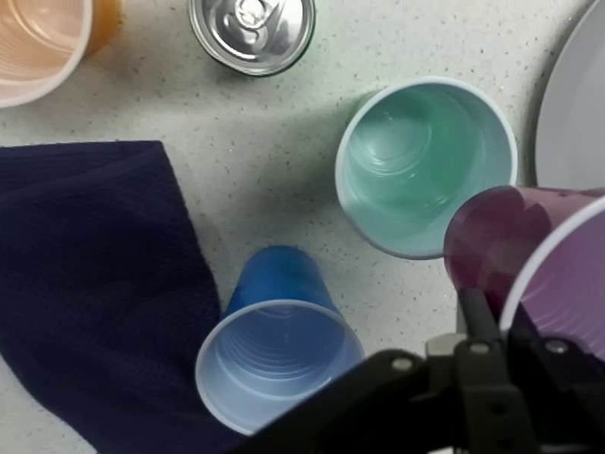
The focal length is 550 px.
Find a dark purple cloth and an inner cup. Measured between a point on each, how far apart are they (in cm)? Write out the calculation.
Dark purple cloth: at (51, 240), depth ≈ 34.9 cm
Inner cup: at (427, 152), depth ≈ 36.5 cm
Difference in the image plane ≈ 24.5 cm
Depth difference = 36.5 - 34.9 = 1.6 cm
Straight-line distance = √(difference in the image plane² + depth difference²) = √(24.5² + 1.6²) = 24.6 cm
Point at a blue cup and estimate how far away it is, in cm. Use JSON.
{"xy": [282, 346], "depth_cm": 35.0}
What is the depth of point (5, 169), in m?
0.335
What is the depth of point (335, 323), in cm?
31.9
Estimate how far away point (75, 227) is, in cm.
34.8
